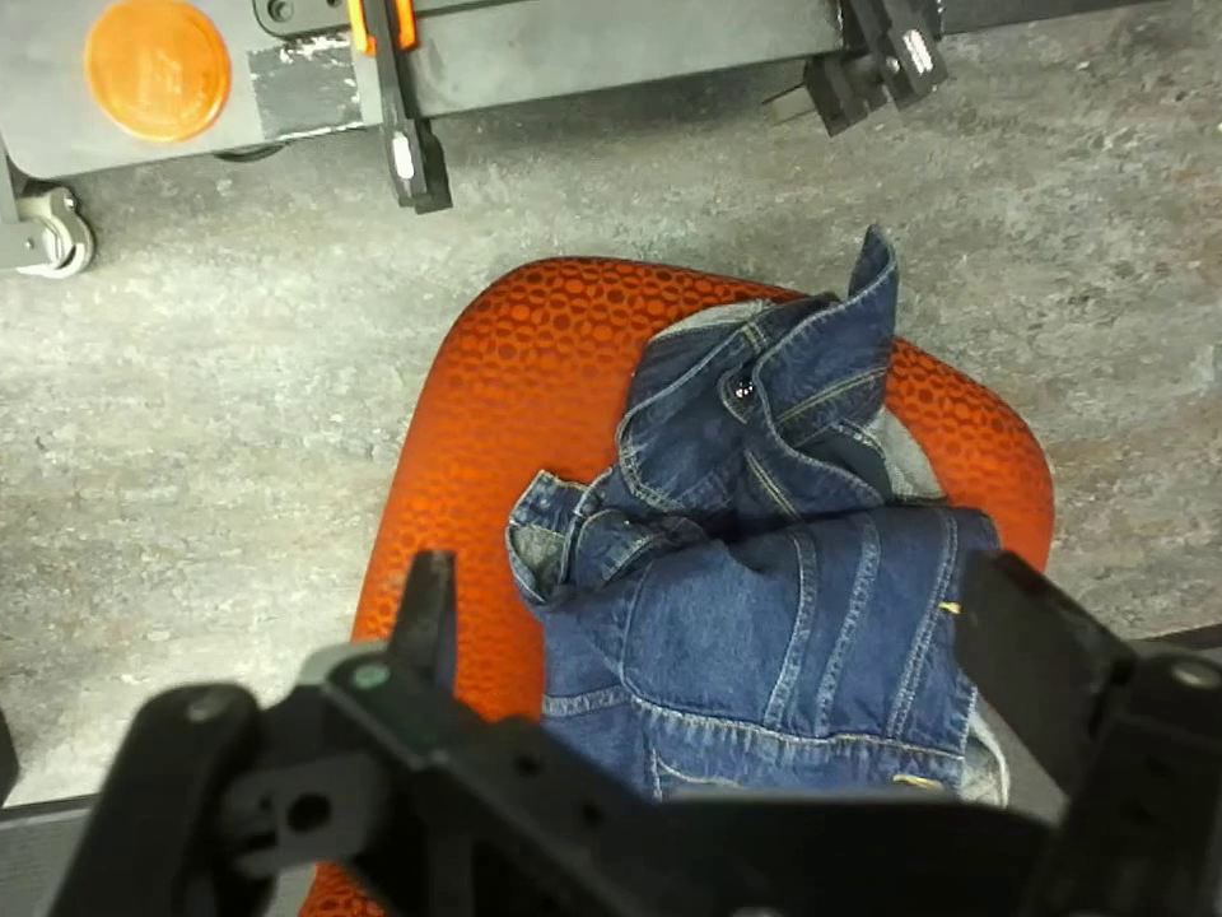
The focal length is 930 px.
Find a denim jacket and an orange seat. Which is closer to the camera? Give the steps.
Denim jacket: pixel (737, 581), depth ≈ 53.5 cm
Orange seat: pixel (516, 415), depth ≈ 67.4 cm
Compare the depths: 53.5 < 67.4
Closer: denim jacket
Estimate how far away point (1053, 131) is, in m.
1.197
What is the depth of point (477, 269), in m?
1.208
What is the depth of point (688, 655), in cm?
54.7
